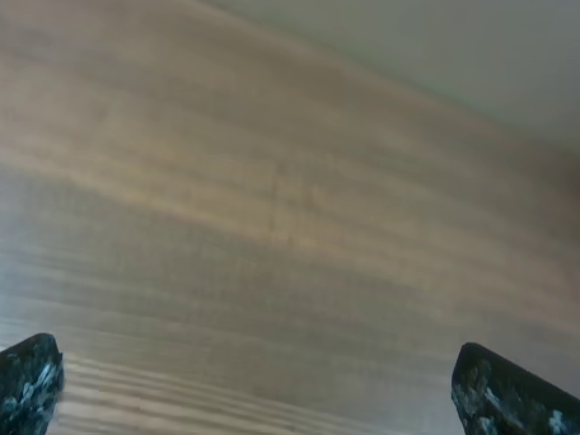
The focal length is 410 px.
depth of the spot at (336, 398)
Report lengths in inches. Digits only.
10.9
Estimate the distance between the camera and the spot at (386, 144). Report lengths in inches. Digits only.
20.1
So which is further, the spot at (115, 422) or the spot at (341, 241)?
spot at (341, 241)
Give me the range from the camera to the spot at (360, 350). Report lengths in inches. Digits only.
12.1
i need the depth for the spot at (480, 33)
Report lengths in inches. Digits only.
23.8
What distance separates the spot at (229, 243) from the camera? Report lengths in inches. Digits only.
12.5
